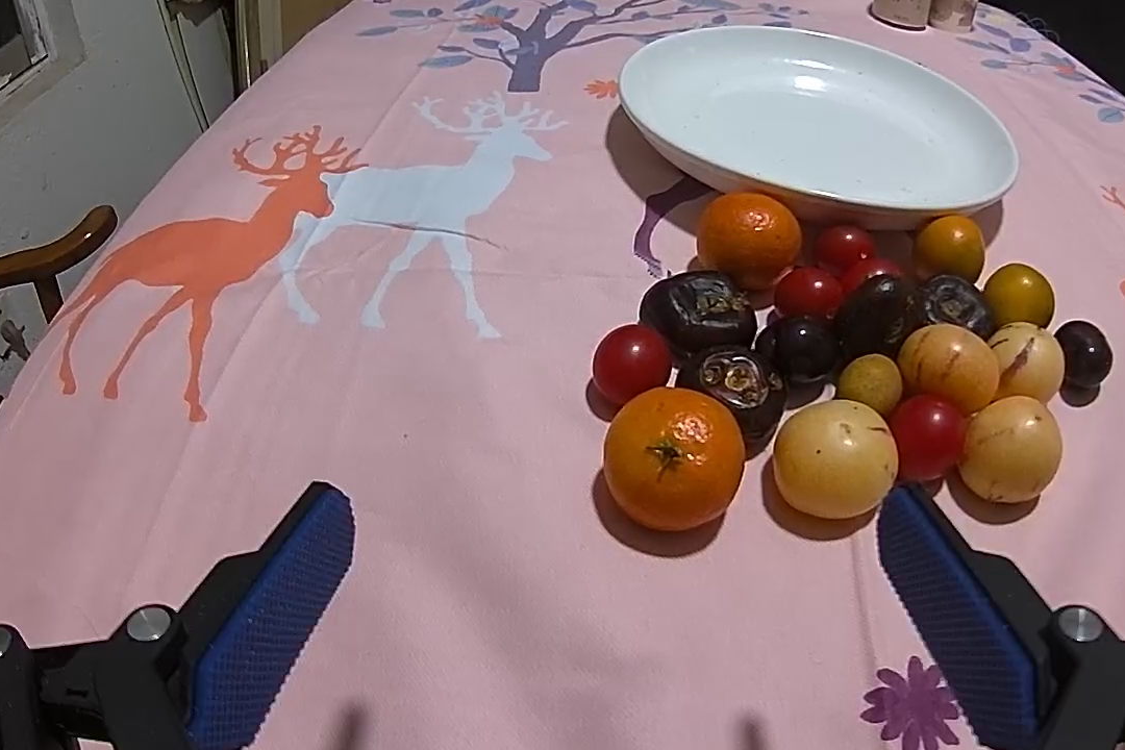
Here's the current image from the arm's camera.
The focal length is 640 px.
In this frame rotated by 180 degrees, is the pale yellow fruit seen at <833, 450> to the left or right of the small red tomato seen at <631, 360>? left
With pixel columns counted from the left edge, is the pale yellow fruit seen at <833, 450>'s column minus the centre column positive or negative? positive
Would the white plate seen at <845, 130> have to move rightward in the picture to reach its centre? no
